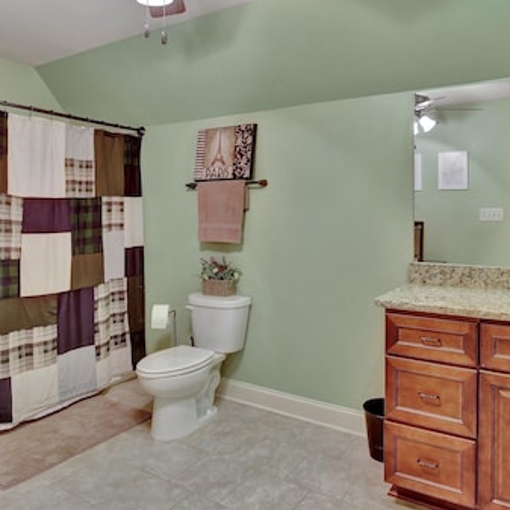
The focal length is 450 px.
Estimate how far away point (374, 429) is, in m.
2.320
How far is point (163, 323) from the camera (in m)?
2.873
